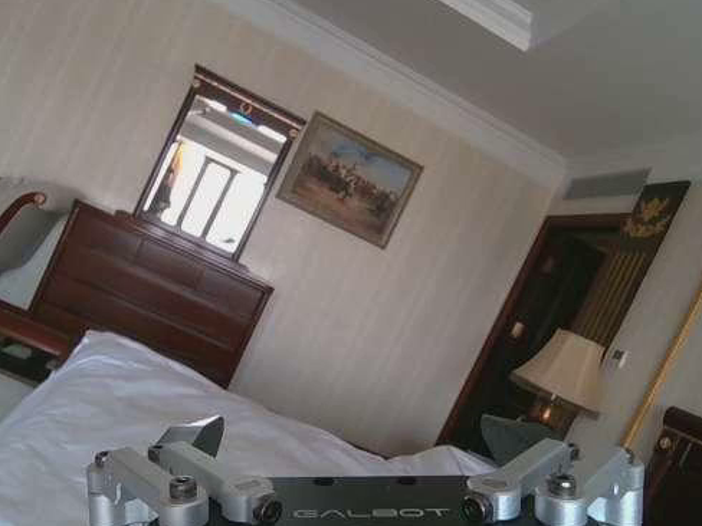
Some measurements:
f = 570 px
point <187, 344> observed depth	3.0 m
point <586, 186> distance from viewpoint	3.6 m
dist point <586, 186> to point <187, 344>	2.6 m
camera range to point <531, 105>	3.3 m
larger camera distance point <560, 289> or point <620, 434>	point <560, 289>
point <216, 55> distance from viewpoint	3.3 m
